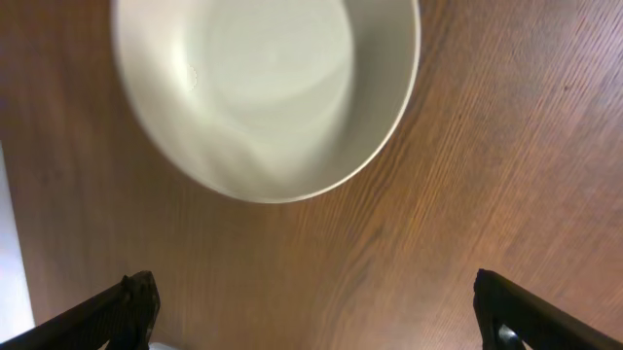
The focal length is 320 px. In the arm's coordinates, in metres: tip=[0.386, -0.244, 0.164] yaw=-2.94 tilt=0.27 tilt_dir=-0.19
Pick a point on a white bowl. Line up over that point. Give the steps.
White bowl: at (269, 81)
Going straight down, the gripper lands at: (361, 153)
Offset right in the image ≈ -0.075 m
Offset up in the image ≈ 0.053 m
Image right, in the arm's axes = (cos(yaw), sin(yaw)) = (cos(-2.94), sin(-2.94)) = (-0.980, -0.200)
Image up, in the arm's axes = (-sin(yaw), cos(yaw)) = (0.200, -0.980)
Move = offset right × image right + offset up × image up = -0.075 × (-0.980, -0.200) + 0.053 × (0.200, -0.980) = (0.084, -0.037) m
Goal = tip + move = (0.386, -0.244) + (0.084, -0.037) = (0.470, -0.281) m
Length of the move = √(0.084² + (-0.037)²) = 0.092 m
Lined up before moving (within 0.02 m)? 0.092 ≥ 0.02, so no
